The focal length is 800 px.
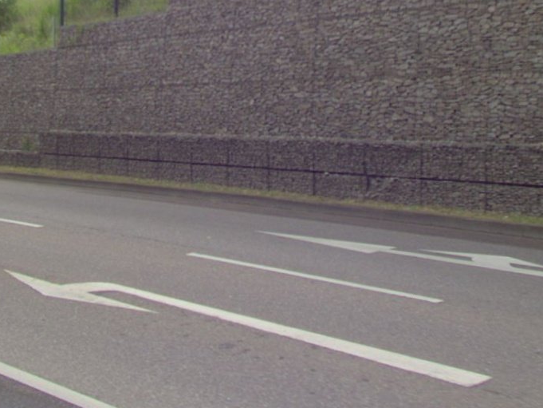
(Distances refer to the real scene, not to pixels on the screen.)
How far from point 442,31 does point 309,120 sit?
106 inches

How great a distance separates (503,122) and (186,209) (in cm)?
509

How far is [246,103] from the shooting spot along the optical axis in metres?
14.2

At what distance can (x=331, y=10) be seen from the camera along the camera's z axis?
12874 millimetres

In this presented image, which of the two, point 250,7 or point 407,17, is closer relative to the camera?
point 407,17

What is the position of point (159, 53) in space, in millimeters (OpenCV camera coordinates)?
(-2305, -2965, 15899)

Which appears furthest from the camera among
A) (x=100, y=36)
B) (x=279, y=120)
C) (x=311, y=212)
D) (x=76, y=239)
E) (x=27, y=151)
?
(x=27, y=151)

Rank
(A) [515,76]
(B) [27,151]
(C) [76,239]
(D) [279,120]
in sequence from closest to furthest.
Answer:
(C) [76,239] < (A) [515,76] < (D) [279,120] < (B) [27,151]

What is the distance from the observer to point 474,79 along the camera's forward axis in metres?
11.1

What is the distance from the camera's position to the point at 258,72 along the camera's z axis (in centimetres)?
1398

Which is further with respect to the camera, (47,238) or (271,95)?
(271,95)

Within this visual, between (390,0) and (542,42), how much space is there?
8.44ft

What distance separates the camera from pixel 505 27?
10803 mm

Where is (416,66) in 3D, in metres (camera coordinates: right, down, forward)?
(2.13, -1.97, 11.78)

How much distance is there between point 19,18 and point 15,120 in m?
12.7

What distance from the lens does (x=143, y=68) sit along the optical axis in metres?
16.3

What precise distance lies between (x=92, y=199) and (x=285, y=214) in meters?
4.23

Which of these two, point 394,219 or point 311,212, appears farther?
point 311,212

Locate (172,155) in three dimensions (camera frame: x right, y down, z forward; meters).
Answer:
(-1.90, -0.91, 15.14)

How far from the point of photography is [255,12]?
14.1 meters

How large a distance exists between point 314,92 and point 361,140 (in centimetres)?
129

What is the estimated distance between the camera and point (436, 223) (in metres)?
10.5

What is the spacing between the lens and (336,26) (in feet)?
41.9
